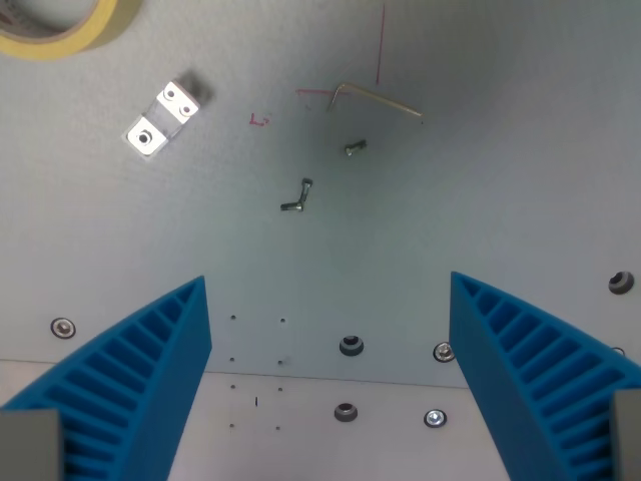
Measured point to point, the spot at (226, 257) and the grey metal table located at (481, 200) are 180 mm apart.
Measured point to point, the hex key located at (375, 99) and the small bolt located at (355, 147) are 33 mm apart.
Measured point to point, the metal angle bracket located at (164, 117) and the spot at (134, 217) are 80 mm apart.
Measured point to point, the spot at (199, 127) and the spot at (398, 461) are 313 mm apart.
